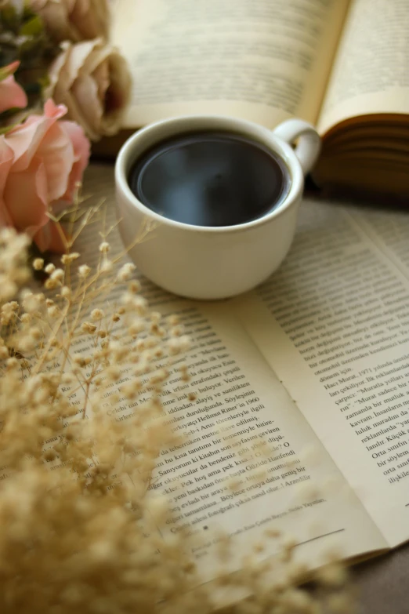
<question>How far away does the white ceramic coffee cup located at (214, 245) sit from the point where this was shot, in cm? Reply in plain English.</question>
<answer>The white ceramic coffee cup located at (214, 245) sits 38.7cm from the camera.</answer>
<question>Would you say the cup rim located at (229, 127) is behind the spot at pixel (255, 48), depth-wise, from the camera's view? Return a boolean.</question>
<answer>false</answer>
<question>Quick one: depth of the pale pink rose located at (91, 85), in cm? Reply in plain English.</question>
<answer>From where the picture was taken, the pale pink rose located at (91, 85) is about 44.0cm away.</answer>
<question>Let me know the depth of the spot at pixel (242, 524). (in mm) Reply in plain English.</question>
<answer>Relative to the camera, the spot at pixel (242, 524) sits at a depth of 353mm.</answer>
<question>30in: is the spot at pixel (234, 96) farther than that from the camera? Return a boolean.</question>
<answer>false</answer>
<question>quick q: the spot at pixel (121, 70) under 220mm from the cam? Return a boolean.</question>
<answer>false</answer>
